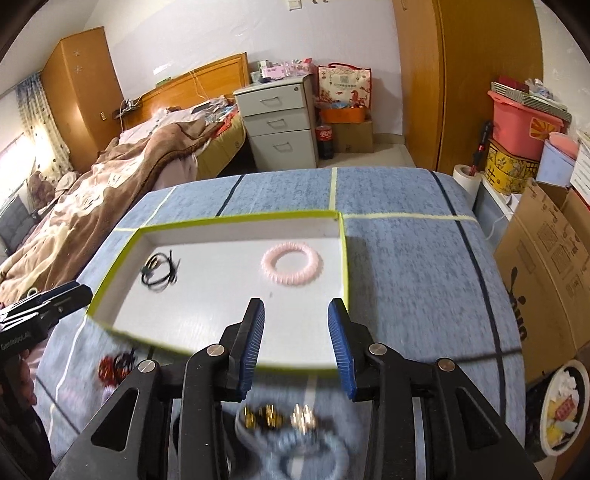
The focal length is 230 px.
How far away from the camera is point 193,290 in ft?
0.73

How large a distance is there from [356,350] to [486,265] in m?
0.20

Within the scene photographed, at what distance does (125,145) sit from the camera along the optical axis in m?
1.37

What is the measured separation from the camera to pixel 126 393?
0.05 meters

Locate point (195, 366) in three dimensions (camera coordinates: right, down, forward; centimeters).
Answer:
(-3.3, 4.1, 6.3)

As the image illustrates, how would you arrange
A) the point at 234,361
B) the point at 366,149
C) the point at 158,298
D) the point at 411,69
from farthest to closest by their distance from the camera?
the point at 366,149
the point at 411,69
the point at 158,298
the point at 234,361

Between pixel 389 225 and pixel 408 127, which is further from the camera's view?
pixel 408 127

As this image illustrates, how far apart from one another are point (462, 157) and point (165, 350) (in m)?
1.12

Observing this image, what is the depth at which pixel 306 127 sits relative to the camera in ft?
3.96

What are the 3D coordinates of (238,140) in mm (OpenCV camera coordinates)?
(-319, -568, 1223)

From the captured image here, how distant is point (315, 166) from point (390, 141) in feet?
2.23

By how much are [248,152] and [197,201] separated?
1.18 meters

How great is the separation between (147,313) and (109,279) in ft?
0.26

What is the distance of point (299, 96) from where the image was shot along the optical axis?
1.06m

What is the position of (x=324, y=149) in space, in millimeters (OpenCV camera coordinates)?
(188, -585, 1421)

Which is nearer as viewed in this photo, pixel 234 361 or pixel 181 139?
pixel 234 361

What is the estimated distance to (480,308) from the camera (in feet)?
0.49

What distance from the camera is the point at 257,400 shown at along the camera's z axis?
0.457 ft

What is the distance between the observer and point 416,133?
1.09 metres

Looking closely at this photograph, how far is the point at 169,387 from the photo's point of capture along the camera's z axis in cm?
5.9

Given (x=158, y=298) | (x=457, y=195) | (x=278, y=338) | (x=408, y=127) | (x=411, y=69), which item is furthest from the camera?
(x=408, y=127)

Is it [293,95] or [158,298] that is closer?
[158,298]

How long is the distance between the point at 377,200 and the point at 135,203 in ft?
2.31
